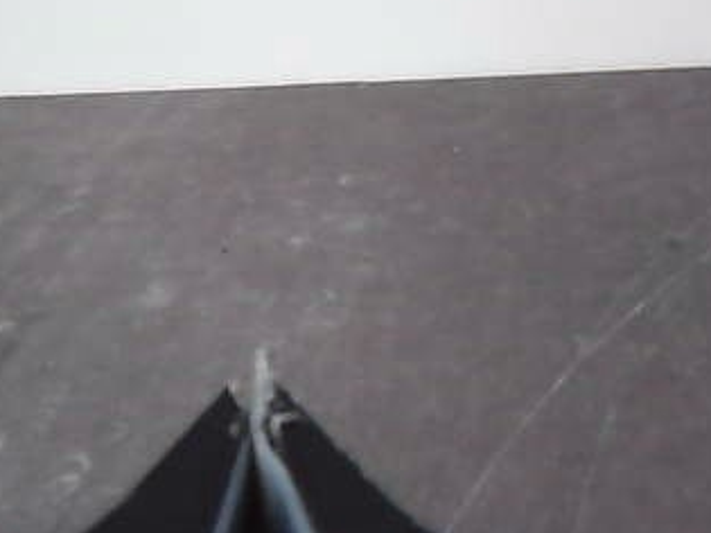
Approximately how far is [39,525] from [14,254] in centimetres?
22.7

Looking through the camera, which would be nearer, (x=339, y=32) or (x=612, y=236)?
(x=612, y=236)

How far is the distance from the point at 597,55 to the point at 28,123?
421 mm

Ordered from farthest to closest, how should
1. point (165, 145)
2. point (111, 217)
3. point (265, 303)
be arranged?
point (165, 145) → point (111, 217) → point (265, 303)

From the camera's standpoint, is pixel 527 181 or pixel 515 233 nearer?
pixel 515 233

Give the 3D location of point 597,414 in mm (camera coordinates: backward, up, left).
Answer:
(-393, -55, -89)

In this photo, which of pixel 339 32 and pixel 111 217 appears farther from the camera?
pixel 339 32

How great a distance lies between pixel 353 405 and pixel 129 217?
0.757 ft

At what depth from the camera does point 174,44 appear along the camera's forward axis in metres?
0.777

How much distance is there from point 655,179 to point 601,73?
0.203 meters

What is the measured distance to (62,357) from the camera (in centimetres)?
44.9

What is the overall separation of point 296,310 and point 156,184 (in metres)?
0.190

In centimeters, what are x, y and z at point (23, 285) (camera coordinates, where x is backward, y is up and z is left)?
(-51.0, -1.0, 17.0)

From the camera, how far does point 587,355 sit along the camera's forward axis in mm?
429

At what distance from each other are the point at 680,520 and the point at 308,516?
0.276 meters

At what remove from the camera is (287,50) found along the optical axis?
77.2 centimetres

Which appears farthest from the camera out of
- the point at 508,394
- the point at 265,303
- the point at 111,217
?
the point at 111,217

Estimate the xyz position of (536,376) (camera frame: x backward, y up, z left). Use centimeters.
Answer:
(-41.8, -4.3, -7.1)

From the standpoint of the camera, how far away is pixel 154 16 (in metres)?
0.768

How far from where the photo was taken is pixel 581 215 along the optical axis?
0.545 m

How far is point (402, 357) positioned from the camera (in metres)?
0.435

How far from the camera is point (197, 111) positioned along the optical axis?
0.736 meters

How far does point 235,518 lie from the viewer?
0.108 metres
